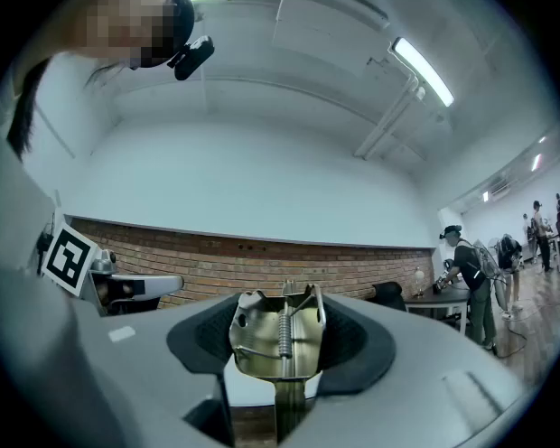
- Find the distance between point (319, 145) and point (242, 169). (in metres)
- My estimate is 1.114 metres.
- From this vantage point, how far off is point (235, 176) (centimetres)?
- 116.1 centimetres or so.
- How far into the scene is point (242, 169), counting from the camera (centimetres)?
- Somewhere near 121.1 centimetres.
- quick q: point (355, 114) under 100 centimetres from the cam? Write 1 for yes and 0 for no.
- 0
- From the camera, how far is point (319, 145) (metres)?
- Roughly 1.652 metres.
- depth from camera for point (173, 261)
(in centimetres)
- That's 89.9 centimetres.
